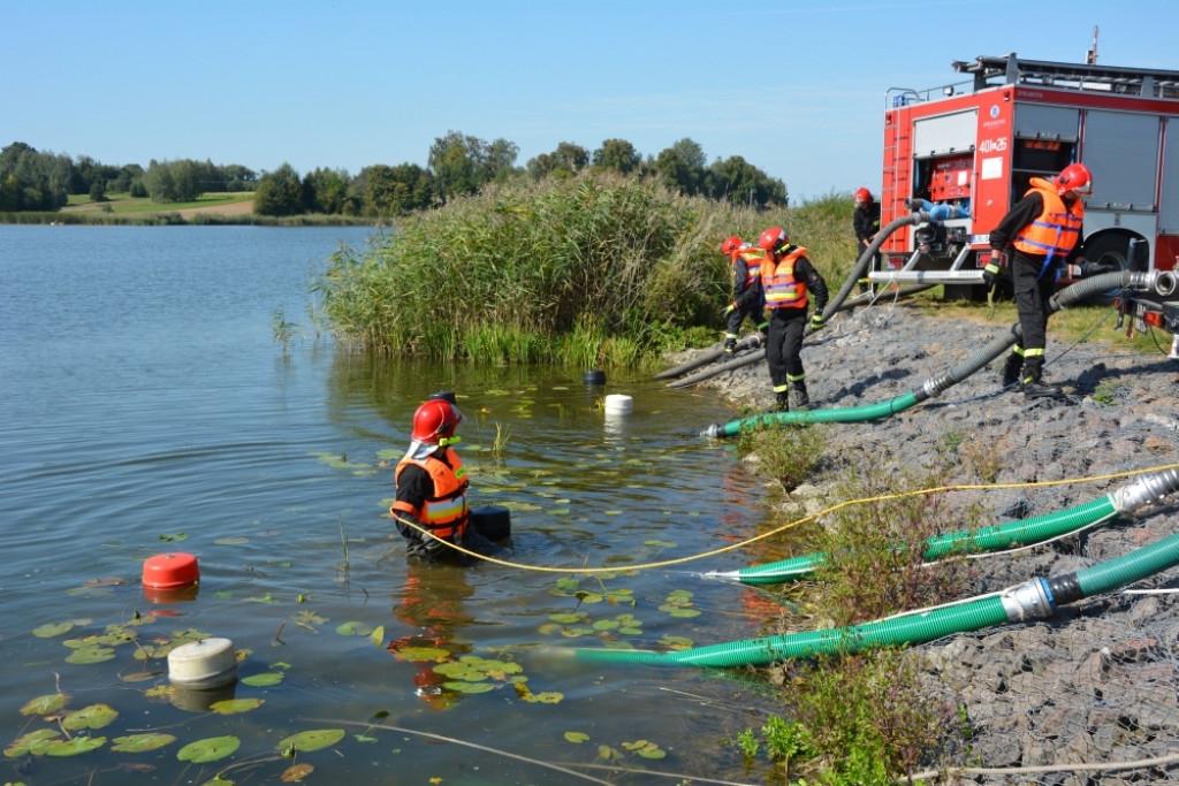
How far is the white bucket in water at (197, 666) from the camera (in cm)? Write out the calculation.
Opposite edges: (167, 663), (237, 663)
True size ≈ 39.5 cm
Apparent size = 237 − 167 = 70 px
Focal length ≈ 990 px
Distance from the camera = focal length × true size ÷ apparent size = 990 × 39.5 ÷ 70 = 558.6 cm
